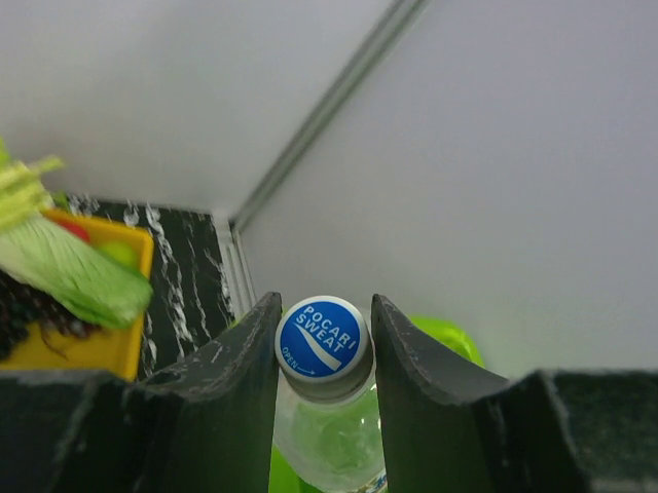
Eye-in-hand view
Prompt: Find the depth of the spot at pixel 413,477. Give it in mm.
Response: Roughly 79 mm.

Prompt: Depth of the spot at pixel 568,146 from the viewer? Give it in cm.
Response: 40.1 cm or so.

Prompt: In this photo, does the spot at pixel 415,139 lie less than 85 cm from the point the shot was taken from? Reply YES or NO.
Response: YES

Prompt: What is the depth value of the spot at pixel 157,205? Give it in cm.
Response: Around 76.3 cm.

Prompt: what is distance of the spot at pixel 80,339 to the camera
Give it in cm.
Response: Around 55.3 cm.

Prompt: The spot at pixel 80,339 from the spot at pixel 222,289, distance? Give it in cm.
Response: I'd say 25.1 cm.

